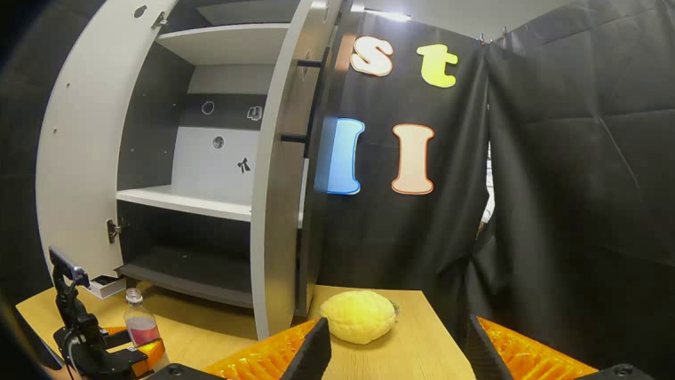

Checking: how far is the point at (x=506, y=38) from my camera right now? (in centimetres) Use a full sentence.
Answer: The estimated depth of the point at (x=506, y=38) from the camera is 89.2 cm.
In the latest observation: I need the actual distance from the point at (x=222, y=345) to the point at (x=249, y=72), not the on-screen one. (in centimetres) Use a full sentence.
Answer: A straight line from the point at (x=222, y=345) to the point at (x=249, y=72) would be 86.6 cm long.
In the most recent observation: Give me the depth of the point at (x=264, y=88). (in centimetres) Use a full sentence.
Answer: Along the camera's viewing axis, the point at (x=264, y=88) is 80.8 cm out.
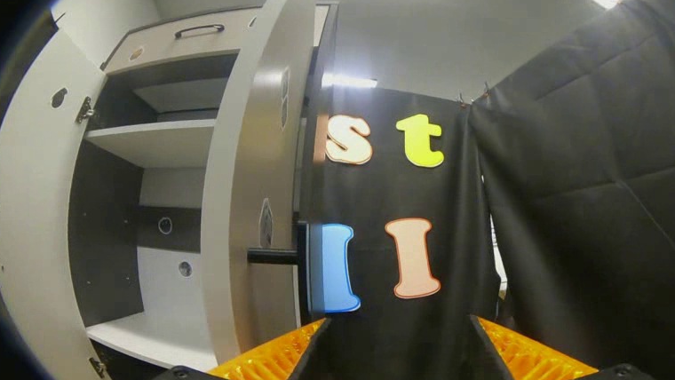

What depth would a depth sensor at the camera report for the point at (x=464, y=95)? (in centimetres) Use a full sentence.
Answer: From the viewpoint of this photo, the point at (x=464, y=95) is 123.0 cm away.
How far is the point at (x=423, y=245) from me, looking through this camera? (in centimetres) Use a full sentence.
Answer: In this image, the depth of the point at (x=423, y=245) is roughly 88.4 cm.
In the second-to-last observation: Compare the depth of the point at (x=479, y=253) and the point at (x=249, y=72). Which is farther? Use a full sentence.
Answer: Of the pair the point at (x=479, y=253) and the point at (x=249, y=72), the one farther out is the point at (x=479, y=253).
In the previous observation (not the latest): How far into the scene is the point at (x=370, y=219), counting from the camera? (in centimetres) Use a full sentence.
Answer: Measured from the camera, the point at (x=370, y=219) is 102.3 cm away.
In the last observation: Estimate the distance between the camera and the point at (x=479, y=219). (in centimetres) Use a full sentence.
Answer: Seen from the camera, the point at (x=479, y=219) lies at a depth of 91.4 cm.
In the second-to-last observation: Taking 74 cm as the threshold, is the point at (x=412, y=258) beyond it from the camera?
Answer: yes
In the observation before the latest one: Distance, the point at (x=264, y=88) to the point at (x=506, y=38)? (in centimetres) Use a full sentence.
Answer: The point at (x=264, y=88) and the point at (x=506, y=38) sit about 100.1 cm from each other.
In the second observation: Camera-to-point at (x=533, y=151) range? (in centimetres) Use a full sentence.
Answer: The distance from the camera to the point at (x=533, y=151) is 69.8 cm.
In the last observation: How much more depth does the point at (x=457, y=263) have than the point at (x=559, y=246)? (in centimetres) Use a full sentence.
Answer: Along the optical axis, the point at (x=457, y=263) is offset behind the point at (x=559, y=246) by 30.4 cm.
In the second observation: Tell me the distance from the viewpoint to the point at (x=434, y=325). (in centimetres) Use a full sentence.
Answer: The picture puts the point at (x=434, y=325) at a depth of 80.9 cm.
